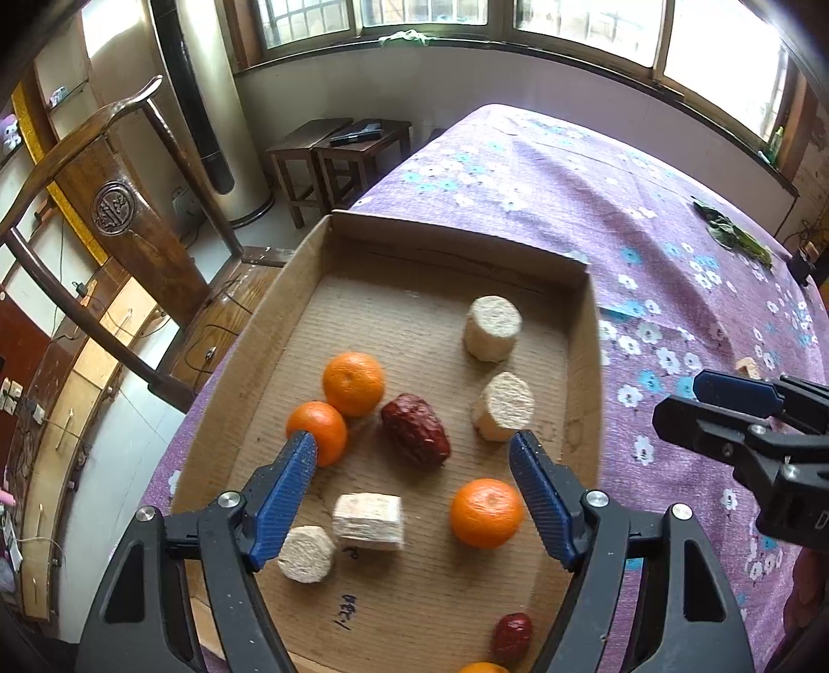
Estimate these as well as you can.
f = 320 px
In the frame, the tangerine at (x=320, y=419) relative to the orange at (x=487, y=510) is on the left.
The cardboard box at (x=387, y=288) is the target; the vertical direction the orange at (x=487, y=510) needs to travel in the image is up.
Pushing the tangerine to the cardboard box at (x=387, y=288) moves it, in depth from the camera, farther
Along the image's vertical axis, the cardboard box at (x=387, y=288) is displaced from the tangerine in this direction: up.
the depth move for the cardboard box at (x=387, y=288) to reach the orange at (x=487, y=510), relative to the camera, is closer
